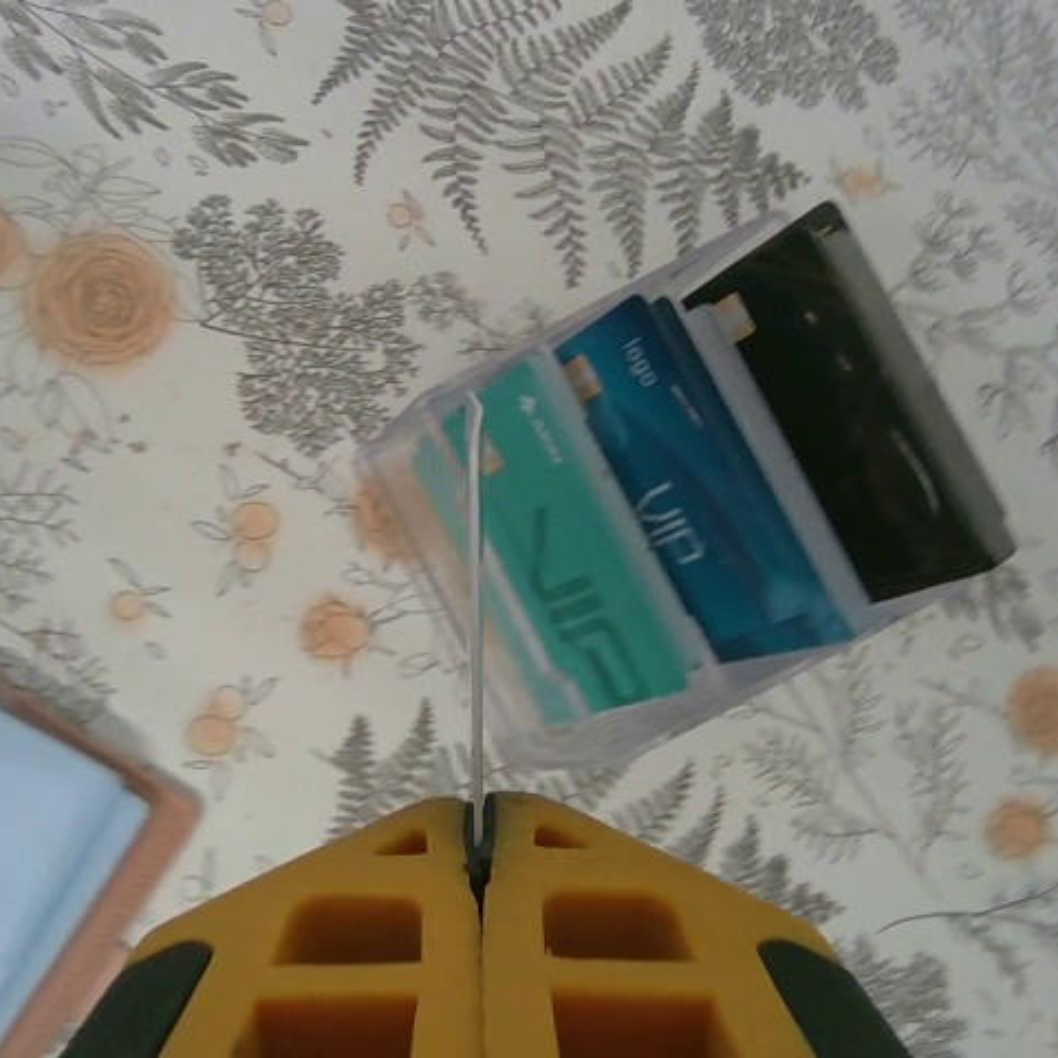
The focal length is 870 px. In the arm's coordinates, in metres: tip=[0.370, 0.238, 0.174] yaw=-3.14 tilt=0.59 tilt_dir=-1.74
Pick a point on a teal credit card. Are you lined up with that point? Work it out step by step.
Teal credit card: pixel (609, 633)
Spot straight below the gripper: (417, 713)
Gap right in the image ~ 0.047 m
Gap up in the image ~ 0.023 m
Image right, in the arm's axes = (cos(yaw), sin(yaw)) = (cos(-3.14), sin(-3.14)) = (-1.000, -0.002)
Image up, in the arm's axes = (-sin(yaw), cos(yaw)) = (0.002, -1.000)
Move = gap right * image right + gap up * image up = 0.047 * (-1.000, -0.002) + 0.023 * (0.002, -1.000) = (-0.047, -0.023) m
Target = tip + move = (0.370, 0.238) + (-0.047, -0.023) = (0.323, 0.215) m
Distance to move = sqrt((-0.047)**2 + (-0.023)**2) = 0.052 m
Lined up (within 0.02 m)? 0.052 >= 0.02, so no
